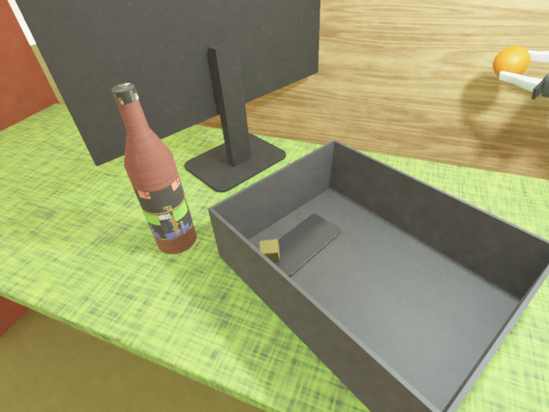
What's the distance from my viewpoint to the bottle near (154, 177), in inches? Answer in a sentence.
The bottle near (154, 177) has a depth from the camera of 20.1 inches.
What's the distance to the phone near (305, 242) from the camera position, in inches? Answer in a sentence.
In this image, the depth of the phone near (305, 242) is roughly 24.1 inches.
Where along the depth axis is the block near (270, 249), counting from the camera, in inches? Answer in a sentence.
From the viewpoint of this photo, the block near (270, 249) is 22.4 inches away.
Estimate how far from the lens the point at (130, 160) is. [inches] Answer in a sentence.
The z-distance from the camera to the point at (130, 160) is 19.6 inches.
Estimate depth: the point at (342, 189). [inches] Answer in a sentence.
The camera depth at the point at (342, 189) is 28.2 inches.
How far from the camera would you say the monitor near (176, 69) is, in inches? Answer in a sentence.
From the viewpoint of this photo, the monitor near (176, 69) is 24.6 inches away.
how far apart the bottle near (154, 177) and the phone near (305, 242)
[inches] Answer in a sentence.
The actual distance between the bottle near (154, 177) and the phone near (305, 242) is close to 11.1 inches.
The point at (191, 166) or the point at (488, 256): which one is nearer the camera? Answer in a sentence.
Of the point at (191, 166) and the point at (488, 256), the shallower in depth is the point at (488, 256).
